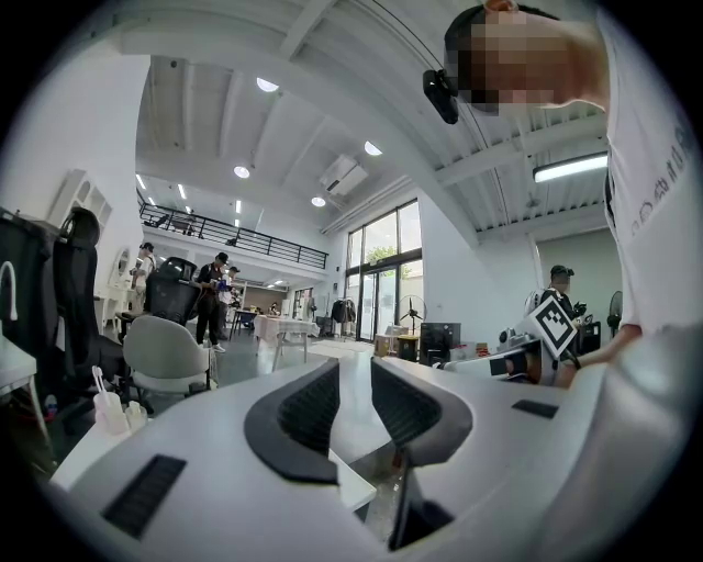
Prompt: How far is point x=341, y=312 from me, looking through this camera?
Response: Close to 542.1 cm.

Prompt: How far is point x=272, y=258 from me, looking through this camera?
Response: Close to 563.4 cm.

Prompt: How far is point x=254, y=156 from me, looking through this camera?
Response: Close to 458.9 cm.

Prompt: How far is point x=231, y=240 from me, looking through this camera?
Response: Close to 504.8 cm.

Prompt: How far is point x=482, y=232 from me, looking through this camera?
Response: Close to 270.6 cm.

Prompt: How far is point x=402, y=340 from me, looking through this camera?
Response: Close to 305.4 cm.

